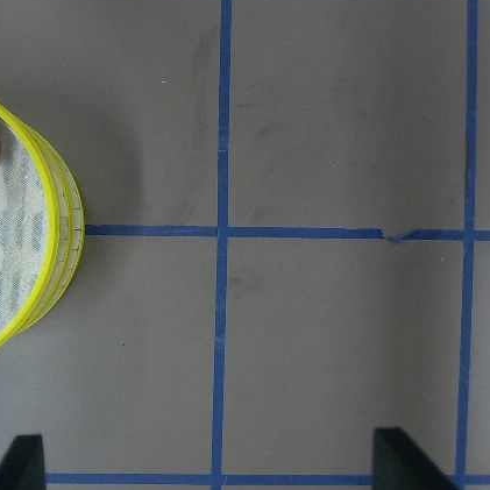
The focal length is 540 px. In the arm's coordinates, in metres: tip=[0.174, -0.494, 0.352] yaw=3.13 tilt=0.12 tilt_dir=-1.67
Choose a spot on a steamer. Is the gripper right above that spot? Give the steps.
Steamer: pixel (65, 236)
Where the gripper would land: (174, 314)
Offset right in the image ≈ -0.088 m
Offset up in the image ≈ 0.072 m
Image right, in the arm's axes = (cos(yaw), sin(yaw)) = (cos(3.13), sin(3.13)) = (-1.000, 0.012)
Image up, in the arm's axes = (-sin(yaw), cos(yaw)) = (-0.012, -1.000)
Move = offset right × image right + offset up × image up = -0.088 × (-1.000, 0.012) + 0.072 × (-0.012, -1.000) = (0.087, -0.073) m
Target = tip + move = (0.174, -0.494) + (0.087, -0.073) = (0.261, -0.567) m
Length of the move = √(0.087² + (-0.073)²) = 0.114 m
Lined up (within 0.02 m)? 0.114 ≥ 0.02, so no
